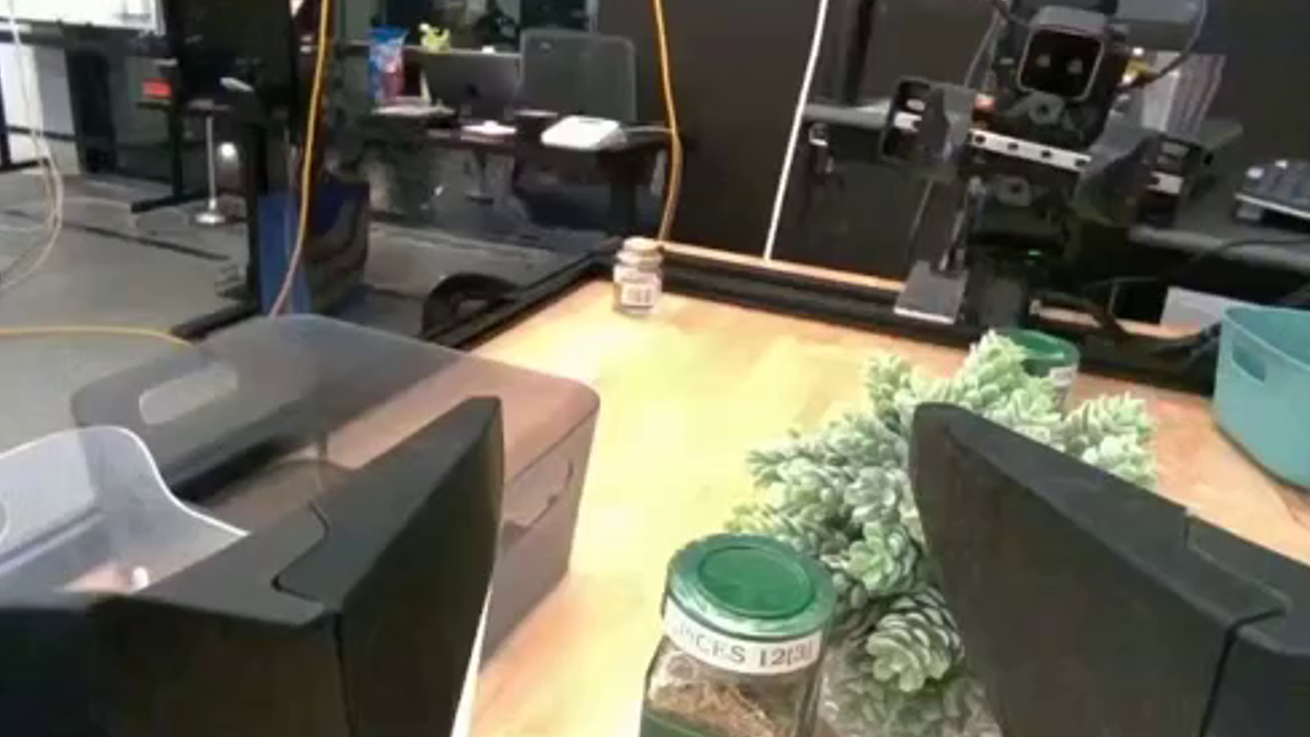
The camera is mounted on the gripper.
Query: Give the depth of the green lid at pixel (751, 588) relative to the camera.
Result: 228 mm
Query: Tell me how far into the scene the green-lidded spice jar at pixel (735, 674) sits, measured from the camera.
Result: 222 mm
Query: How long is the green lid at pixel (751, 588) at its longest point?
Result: 44 mm
